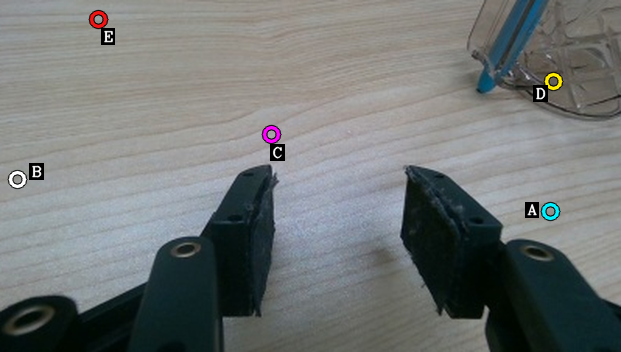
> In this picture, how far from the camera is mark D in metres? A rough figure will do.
0.15 m
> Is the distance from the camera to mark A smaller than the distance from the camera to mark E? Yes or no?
yes
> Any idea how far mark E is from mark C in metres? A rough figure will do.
0.11 m
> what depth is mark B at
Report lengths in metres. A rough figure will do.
0.12 m
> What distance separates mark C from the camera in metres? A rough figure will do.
0.14 m
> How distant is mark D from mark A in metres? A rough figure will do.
0.06 m
